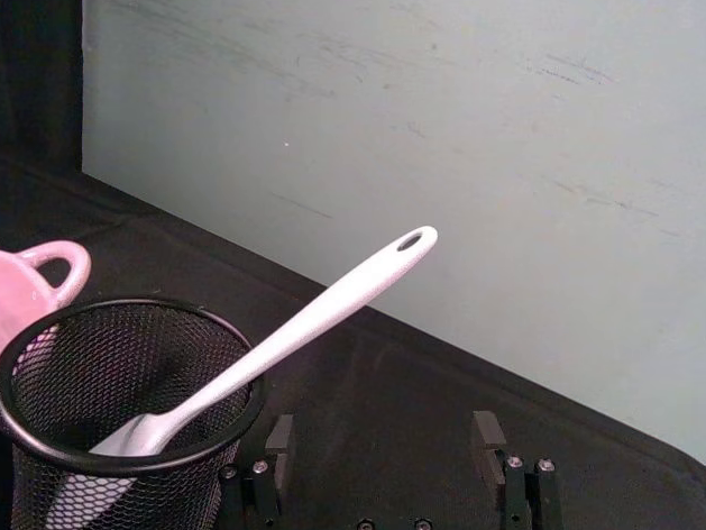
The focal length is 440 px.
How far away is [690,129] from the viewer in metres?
0.541

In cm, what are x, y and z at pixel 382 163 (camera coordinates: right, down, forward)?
(4.5, -15.7, 68.4)

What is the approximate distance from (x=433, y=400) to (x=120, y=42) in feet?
2.522

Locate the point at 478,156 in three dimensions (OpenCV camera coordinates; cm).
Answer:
(18.1, -15.6, 63.6)

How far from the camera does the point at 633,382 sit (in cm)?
69.2

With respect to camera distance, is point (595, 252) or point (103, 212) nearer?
point (103, 212)

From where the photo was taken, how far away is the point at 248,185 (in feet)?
2.535

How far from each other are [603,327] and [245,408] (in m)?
0.662

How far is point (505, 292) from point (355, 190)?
291 millimetres

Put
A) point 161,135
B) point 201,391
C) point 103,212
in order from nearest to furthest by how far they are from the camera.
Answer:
point 201,391 → point 103,212 → point 161,135

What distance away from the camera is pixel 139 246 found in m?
0.434

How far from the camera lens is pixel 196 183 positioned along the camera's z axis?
80.2 centimetres

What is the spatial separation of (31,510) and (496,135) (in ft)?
2.034

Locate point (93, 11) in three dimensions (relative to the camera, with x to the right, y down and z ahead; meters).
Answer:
(-0.434, -0.424, 0.732)

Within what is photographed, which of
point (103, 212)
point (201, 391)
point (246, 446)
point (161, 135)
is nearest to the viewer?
point (201, 391)

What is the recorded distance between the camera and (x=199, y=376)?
0.693 ft

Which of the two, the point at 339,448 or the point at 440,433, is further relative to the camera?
the point at 440,433

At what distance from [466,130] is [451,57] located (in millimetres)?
99

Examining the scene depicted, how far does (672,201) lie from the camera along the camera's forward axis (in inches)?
22.73

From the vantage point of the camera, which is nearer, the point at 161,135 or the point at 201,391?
the point at 201,391

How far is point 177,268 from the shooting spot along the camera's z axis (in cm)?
42.5

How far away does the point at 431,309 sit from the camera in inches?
29.79

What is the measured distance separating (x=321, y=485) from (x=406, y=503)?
0.186 ft
